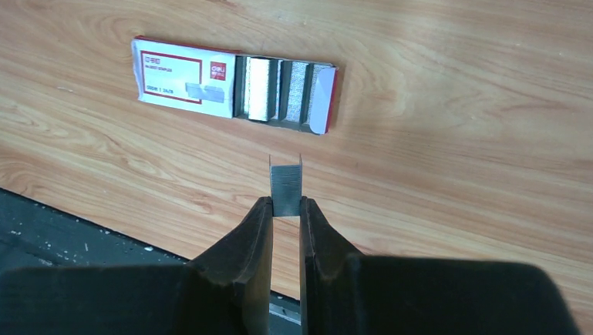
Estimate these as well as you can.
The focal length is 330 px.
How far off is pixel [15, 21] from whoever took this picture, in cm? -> 22.4
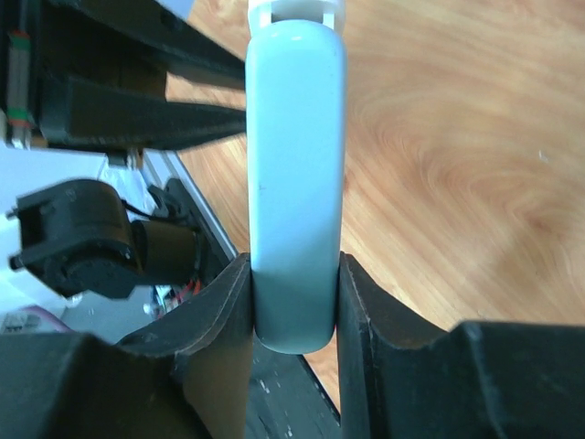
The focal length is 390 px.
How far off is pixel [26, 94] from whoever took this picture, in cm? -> 12.9
